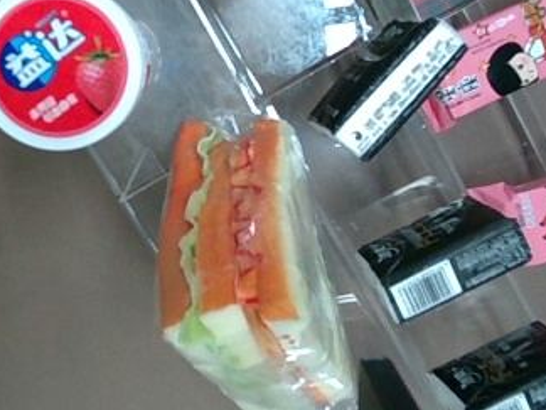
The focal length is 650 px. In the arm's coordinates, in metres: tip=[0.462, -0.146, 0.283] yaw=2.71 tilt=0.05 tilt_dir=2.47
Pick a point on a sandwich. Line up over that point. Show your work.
Sandwich: at (246, 301)
Where the gripper would land: (176, 288)
Error right in the picture ~ 0.021 m
Error up in the picture ~ 0.000 m
Picture right, in the arm's axes = (cos(yaw), sin(yaw)) = (cos(2.71), sin(2.71)) = (-0.908, 0.418)
Picture up, in the arm's axes = (-sin(yaw), cos(yaw)) = (-0.418, -0.908)
Move = error right * picture right + error up * picture up = 0.021 * (-0.908, 0.418) + 0.000 * (-0.418, -0.908) = (-0.019, 0.009) m
New position = tip + move = (0.462, -0.146) + (-0.019, 0.009) = (0.443, -0.137) m
Length of the move = sqrt((-0.019)**2 + 0.009**2) = 0.021 m
Lined up already (within 0.02 m)? 0.021 >= 0.02, so no
